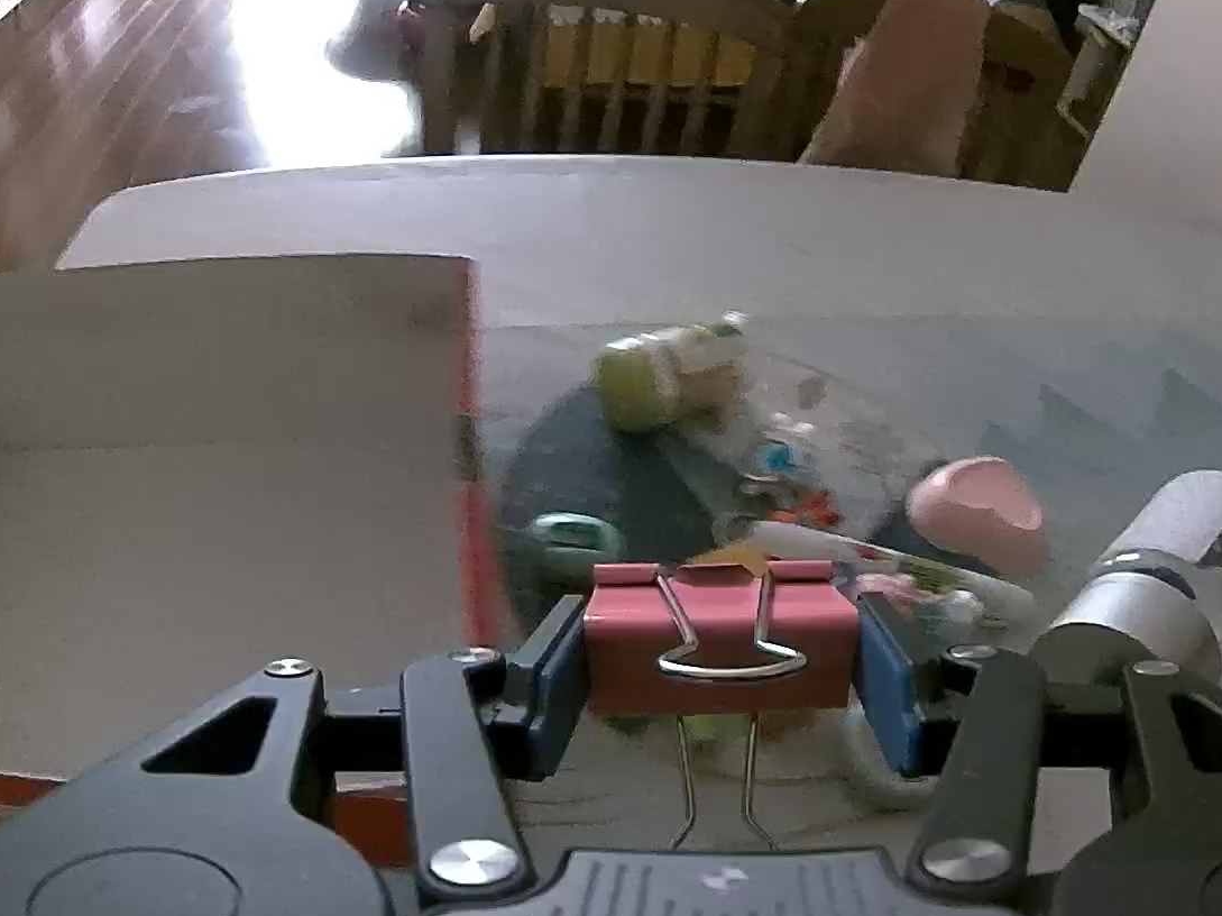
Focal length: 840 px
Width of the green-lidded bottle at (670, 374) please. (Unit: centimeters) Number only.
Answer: 4.7
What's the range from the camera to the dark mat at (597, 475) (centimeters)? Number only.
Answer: 39.8
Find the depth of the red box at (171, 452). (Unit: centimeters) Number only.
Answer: 34.6
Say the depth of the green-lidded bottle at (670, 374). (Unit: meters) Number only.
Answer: 0.398
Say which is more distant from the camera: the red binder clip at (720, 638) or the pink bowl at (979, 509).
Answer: pink bowl
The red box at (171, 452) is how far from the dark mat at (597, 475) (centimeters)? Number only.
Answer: 21.5
